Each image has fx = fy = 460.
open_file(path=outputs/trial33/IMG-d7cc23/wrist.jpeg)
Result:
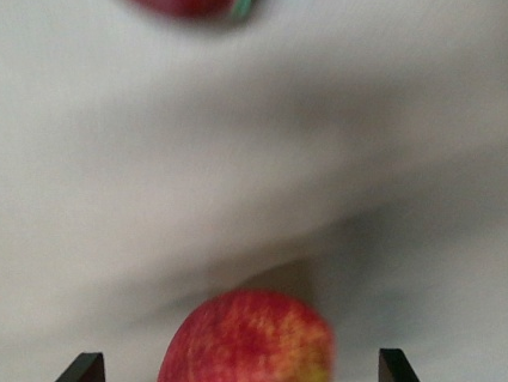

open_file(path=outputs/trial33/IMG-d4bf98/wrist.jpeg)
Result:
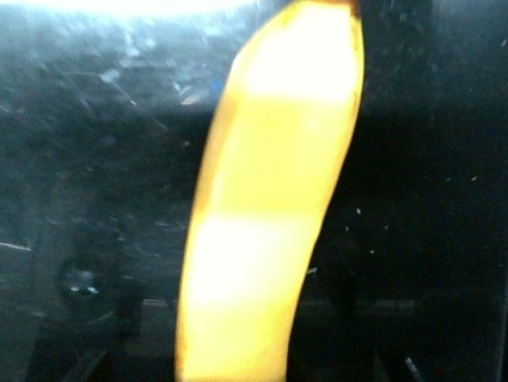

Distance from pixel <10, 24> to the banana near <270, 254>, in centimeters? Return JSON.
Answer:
{"value_cm": 10.0}
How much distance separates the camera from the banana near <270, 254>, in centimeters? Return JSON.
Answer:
{"value_cm": 12.3}
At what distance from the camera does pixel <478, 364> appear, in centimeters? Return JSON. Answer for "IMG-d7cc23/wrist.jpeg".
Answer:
{"value_cm": 21.5}
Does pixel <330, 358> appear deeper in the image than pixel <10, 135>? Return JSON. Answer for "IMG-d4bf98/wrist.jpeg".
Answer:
{"value": true}
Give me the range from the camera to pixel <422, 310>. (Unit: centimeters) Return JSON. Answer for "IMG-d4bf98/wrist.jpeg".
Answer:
{"value_cm": 16.7}
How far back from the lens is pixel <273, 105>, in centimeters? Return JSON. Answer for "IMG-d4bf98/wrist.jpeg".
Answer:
{"value_cm": 11.6}
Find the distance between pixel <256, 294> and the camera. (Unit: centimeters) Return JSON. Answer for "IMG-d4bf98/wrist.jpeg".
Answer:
{"value_cm": 12.5}
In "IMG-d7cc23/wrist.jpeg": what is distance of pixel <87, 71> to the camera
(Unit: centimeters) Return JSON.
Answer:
{"value_cm": 17.5}
